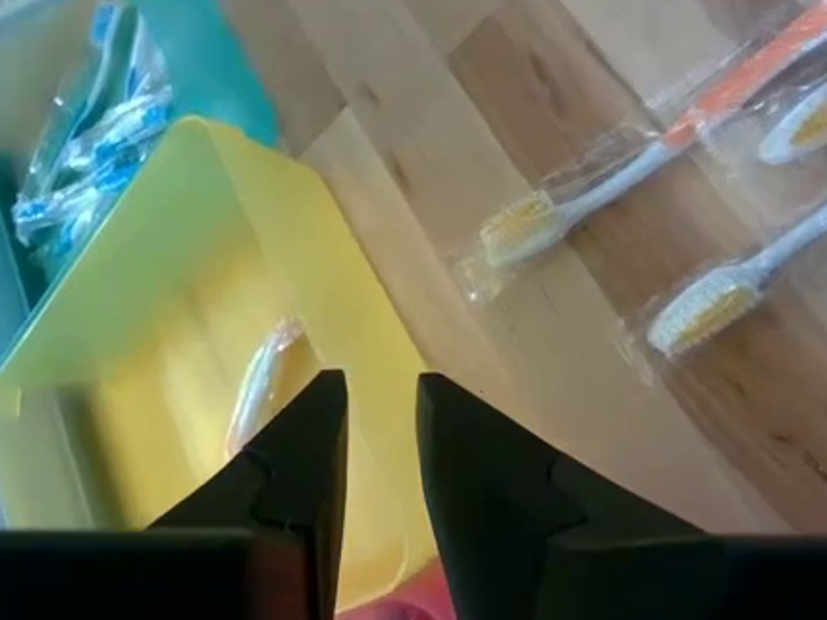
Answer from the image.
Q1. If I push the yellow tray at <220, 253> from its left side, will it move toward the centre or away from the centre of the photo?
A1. Toward the centre.

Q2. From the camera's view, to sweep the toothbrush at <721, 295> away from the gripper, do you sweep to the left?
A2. No.

